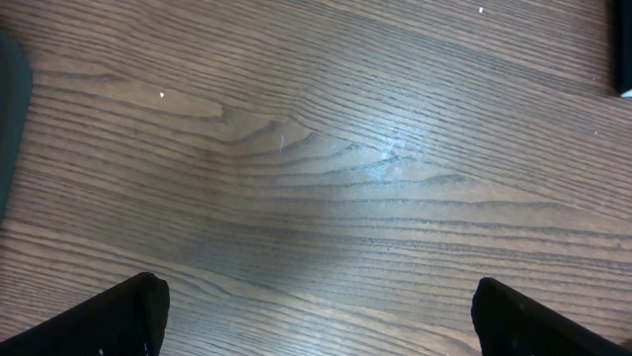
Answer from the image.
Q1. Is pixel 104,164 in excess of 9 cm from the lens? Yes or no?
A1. yes

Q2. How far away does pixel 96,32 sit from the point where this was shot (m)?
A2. 0.22 m

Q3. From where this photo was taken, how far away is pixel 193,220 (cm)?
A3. 24 cm

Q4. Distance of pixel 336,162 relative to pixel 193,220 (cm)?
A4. 11 cm

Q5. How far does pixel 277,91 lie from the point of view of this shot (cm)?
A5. 23 cm

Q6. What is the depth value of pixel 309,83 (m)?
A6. 0.23 m

